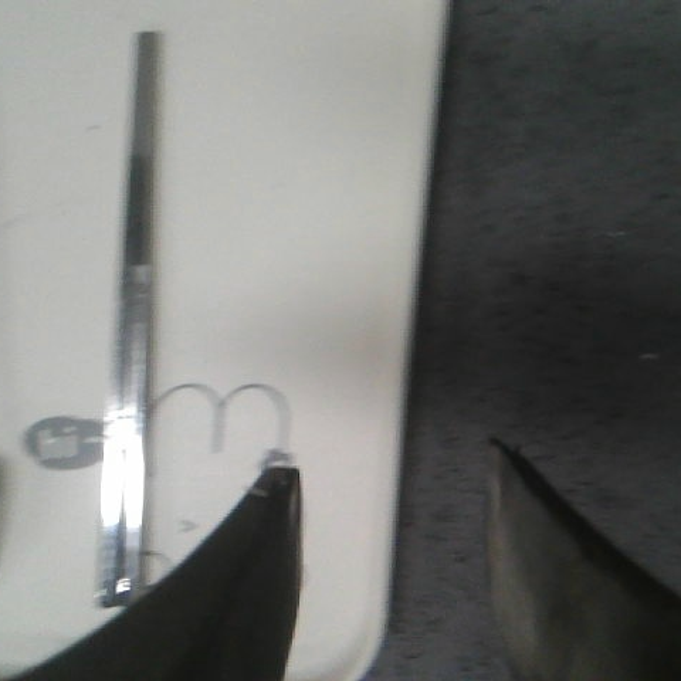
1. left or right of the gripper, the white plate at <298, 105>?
Left
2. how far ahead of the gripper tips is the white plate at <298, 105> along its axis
14.6 cm
